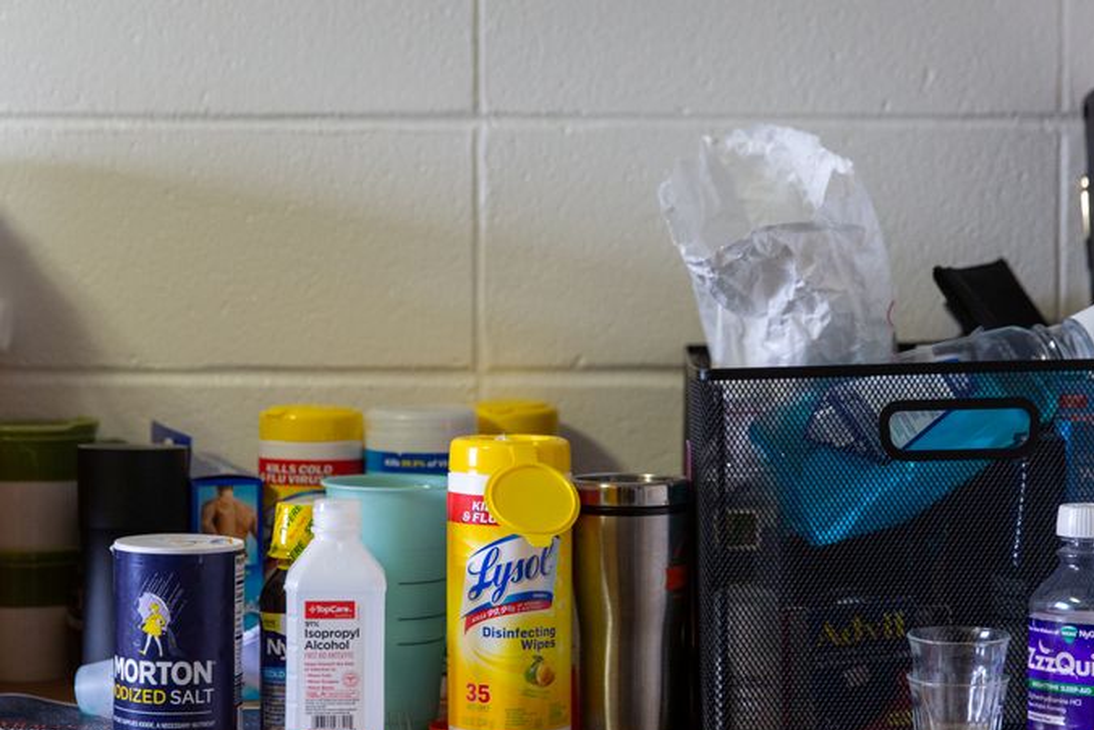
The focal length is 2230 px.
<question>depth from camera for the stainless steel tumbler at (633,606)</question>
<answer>~4.9ft</answer>
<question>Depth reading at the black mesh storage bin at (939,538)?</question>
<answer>~4.7ft</answer>
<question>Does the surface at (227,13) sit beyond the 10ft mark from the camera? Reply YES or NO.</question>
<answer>NO</answer>
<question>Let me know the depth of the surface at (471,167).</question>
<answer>~5.9ft</answer>
